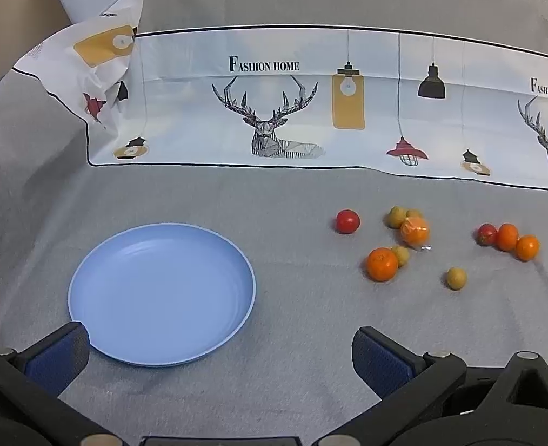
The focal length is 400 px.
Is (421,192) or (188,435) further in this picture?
(421,192)

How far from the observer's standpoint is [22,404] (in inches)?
2.35

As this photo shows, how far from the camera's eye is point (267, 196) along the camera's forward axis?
57.1cm

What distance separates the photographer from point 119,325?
379 millimetres

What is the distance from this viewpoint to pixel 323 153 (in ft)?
2.190

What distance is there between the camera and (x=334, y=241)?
1.662 feet

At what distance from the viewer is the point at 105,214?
52.6cm

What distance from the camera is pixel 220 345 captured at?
35.6 centimetres

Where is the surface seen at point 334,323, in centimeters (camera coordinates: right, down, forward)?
(6.4, 10.3, 40.8)

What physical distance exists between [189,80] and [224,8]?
0.151 metres

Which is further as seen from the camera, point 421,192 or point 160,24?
point 160,24

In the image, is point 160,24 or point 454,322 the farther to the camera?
point 160,24

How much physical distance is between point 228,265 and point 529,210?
0.503 meters

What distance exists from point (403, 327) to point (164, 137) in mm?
514

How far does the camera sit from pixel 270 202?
562 millimetres

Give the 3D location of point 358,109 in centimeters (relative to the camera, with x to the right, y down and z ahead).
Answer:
(16.0, -20.9, 72.3)

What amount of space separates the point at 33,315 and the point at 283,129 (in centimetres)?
51.3
